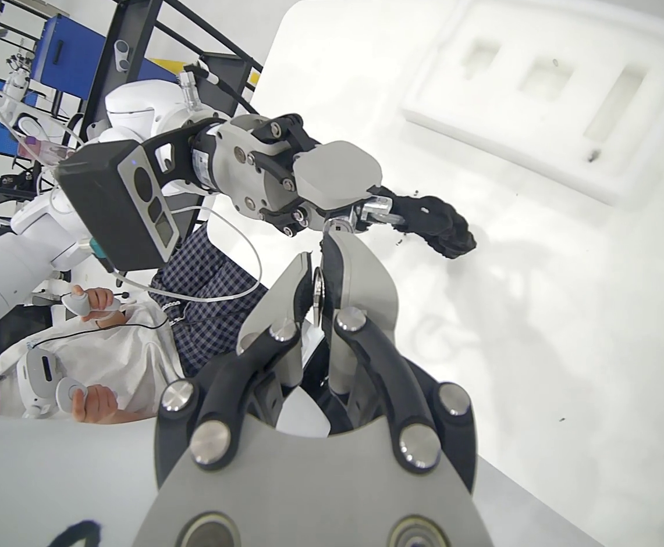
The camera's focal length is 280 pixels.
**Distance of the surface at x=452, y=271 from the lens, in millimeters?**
Around 409 mm

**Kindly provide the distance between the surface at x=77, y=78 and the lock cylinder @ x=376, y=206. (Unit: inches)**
Around 99.6 in

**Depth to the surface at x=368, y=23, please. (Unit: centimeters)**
Around 45.8 cm

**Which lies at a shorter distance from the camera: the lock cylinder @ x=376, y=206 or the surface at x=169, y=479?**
The surface at x=169, y=479

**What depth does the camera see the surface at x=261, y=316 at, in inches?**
Around 3.8 in

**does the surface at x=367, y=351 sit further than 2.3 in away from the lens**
Yes

